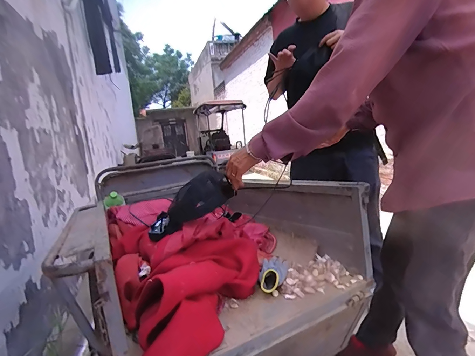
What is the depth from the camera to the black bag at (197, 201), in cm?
84.3
